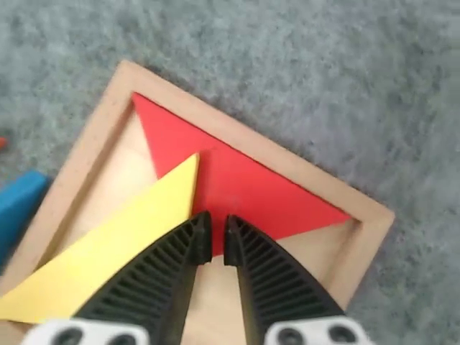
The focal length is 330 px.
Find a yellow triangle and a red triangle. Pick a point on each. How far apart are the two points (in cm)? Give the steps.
Yellow triangle: pixel (60, 287), depth ≈ 12.8 cm
Red triangle: pixel (233, 185), depth ≈ 13.2 cm
Offset across the image ≈ 7.9 cm
Depth offset = 13.2 - 12.8 = 0.4 cm
Total distance = √(offset across the image² + depth offset²) = √(7.9² + 0.4²) = 7.9 cm
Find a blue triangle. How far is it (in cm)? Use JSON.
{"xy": [21, 195], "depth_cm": 13.0}
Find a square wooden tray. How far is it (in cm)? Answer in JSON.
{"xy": [108, 168], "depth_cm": 13.8}
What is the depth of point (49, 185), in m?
0.140
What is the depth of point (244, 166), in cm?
13.1
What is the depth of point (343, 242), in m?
0.136
